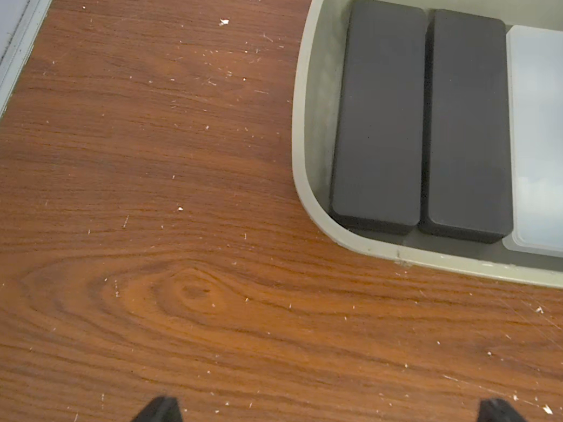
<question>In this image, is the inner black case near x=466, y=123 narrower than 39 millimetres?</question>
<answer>no</answer>
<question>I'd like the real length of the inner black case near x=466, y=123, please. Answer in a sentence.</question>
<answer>Measured along its longest side, the inner black case near x=466, y=123 is about 195 millimetres.</answer>
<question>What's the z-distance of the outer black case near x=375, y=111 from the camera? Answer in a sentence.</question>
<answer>In this image, the depth of the outer black case near x=375, y=111 is roughly 297 millimetres.</answer>
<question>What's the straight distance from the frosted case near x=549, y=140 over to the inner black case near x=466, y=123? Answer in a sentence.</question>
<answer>Going straight from the frosted case near x=549, y=140 to the inner black case near x=466, y=123 covers 70 millimetres.</answer>
